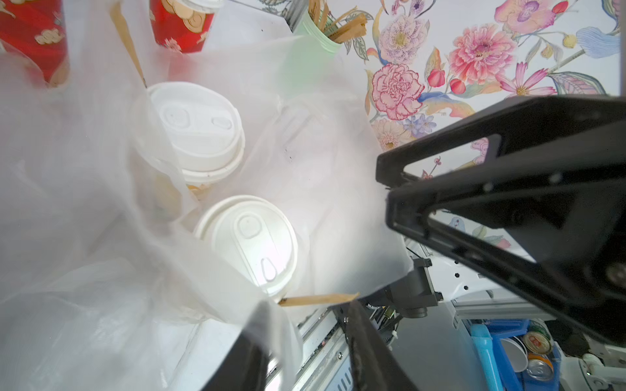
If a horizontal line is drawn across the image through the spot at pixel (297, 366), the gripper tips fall above it.
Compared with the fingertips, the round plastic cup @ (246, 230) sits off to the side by 4.4 centimetres left.
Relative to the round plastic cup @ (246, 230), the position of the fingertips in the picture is lower.
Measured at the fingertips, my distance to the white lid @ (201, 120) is 14.9 centimetres.
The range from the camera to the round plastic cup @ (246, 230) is 15.3 centimetres.
